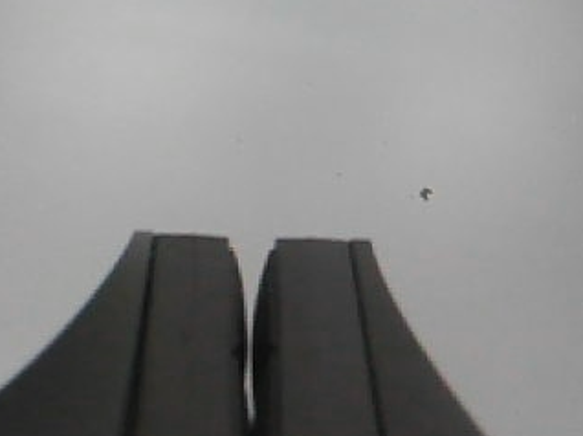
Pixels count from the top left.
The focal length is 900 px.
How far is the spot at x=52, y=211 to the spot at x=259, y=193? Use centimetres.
They're about 28.0 cm apart.
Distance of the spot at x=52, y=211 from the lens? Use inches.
Roughly 45.7 in.
